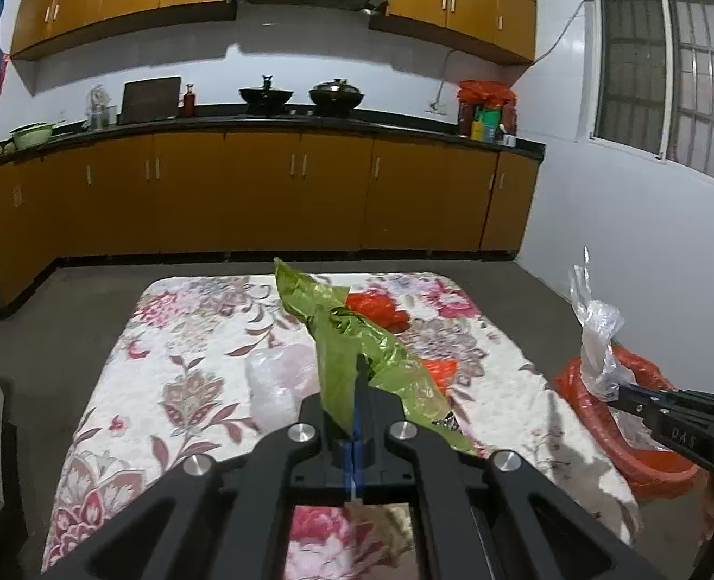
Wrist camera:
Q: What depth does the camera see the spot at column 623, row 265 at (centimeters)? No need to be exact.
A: 135
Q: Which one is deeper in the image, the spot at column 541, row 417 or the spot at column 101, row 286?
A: spot at column 101, row 286
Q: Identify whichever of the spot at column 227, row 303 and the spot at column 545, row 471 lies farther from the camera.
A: spot at column 227, row 303
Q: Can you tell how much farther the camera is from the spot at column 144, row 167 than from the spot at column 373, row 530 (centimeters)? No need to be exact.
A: 115
